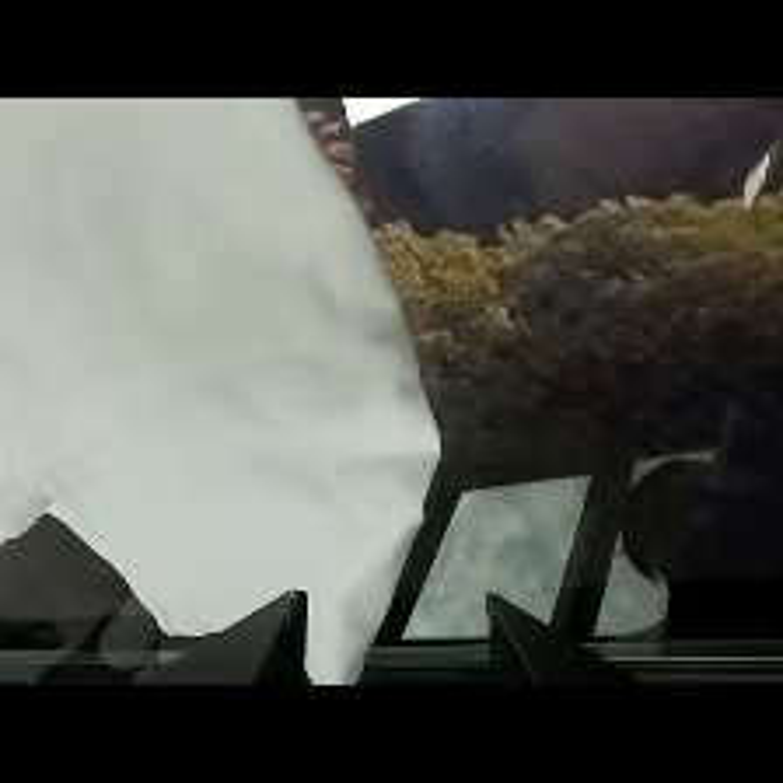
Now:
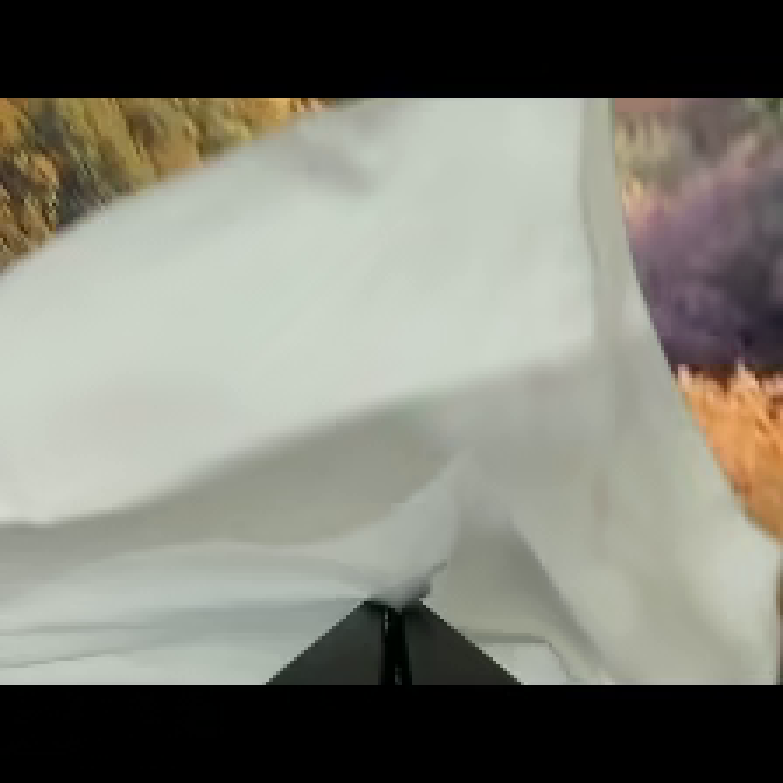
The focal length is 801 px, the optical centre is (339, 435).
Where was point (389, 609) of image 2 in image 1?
on the gripper
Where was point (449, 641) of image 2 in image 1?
on the gripper
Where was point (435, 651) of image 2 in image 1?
on the gripper
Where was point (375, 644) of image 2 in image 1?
on the gripper
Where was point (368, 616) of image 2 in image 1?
on the gripper
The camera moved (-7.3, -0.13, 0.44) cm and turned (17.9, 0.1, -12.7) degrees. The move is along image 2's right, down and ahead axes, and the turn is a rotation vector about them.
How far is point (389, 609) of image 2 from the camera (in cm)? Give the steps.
Match in image 1: it moves with the camera, so can't triangulate
Depth by eye: about 17.9 cm
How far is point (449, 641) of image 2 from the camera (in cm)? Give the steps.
Match in image 1: it moves with the camera, so can't triangulate
Depth by eye: about 15.7 cm
